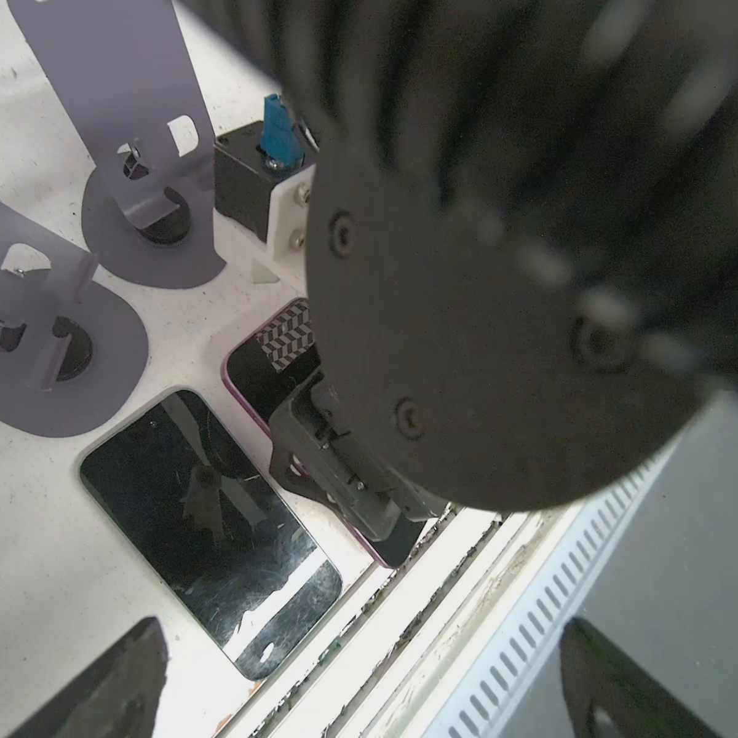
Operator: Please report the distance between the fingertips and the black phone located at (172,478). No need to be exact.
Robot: 165 millimeters
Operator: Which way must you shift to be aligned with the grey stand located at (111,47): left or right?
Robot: left
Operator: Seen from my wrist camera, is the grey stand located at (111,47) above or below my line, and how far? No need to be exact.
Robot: up: 129 millimeters
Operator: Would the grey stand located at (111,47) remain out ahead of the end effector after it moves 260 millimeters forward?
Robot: no
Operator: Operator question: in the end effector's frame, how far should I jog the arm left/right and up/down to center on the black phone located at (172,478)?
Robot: left: 96 millimeters / down: 54 millimeters
